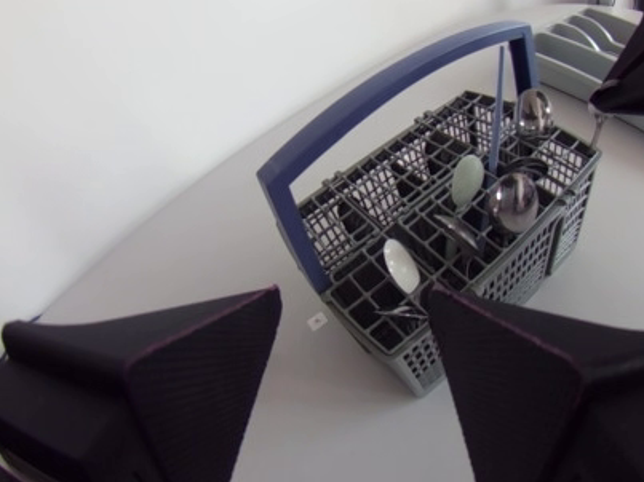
<question>When you look at this picture and think about how far things are from the camera, which would you say is nearer, the basket near (500,291) or the surface at (111,63)?</question>
<answer>the basket near (500,291)</answer>
<question>The surface at (508,281) nearer to the lens than the surface at (211,139)?</question>
<answer>yes</answer>
<question>How far off is the surface at (414,327) from whoever took this picture? In cm, please.</question>
<answer>19.4cm</answer>
<question>How much is the distance from the basket near (500,291) to the surface at (358,259)? In cm, please.</question>
<answer>10.1cm</answer>
